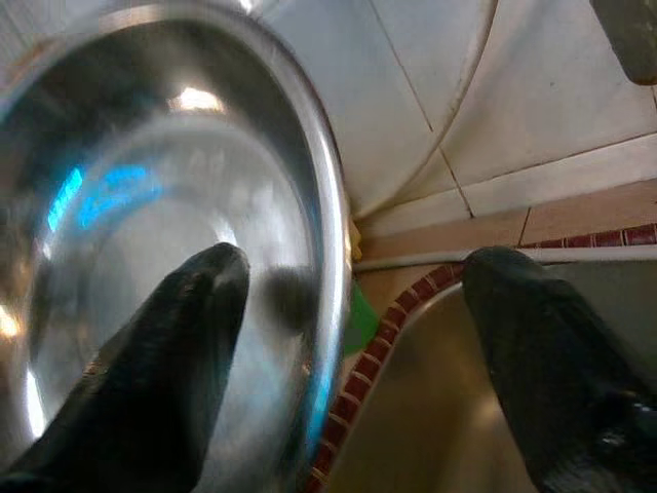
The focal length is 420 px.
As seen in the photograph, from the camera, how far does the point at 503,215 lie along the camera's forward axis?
1.295 ft

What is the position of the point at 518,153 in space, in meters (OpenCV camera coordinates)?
(0.168, -0.078, 0.361)

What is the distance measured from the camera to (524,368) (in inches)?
2.83

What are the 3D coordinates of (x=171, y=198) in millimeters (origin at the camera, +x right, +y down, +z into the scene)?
(-56, -16, 148)

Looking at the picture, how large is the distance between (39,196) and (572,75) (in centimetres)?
34.7

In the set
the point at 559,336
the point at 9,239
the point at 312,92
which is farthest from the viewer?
the point at 9,239

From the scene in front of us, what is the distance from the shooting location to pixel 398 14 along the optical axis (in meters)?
0.343

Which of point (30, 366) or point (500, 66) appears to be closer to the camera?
point (30, 366)

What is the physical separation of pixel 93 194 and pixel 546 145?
0.339 meters

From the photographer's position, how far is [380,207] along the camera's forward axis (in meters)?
0.464

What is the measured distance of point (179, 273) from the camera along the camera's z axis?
7.8cm

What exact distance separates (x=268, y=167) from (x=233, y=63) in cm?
3.0

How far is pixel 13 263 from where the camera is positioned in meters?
0.154

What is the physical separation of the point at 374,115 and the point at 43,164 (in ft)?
1.027

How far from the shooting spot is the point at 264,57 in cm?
9.6

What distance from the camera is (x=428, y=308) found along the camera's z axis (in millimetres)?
359

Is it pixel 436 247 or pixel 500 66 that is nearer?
pixel 500 66

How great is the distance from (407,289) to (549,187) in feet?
0.508

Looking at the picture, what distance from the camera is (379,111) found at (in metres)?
0.403

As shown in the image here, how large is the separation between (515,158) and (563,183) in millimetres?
45

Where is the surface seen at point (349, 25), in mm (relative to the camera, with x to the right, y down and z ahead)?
(19, -195, 368)

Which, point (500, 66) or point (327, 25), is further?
point (327, 25)

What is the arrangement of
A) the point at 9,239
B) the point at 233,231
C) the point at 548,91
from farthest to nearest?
the point at 548,91
the point at 9,239
the point at 233,231
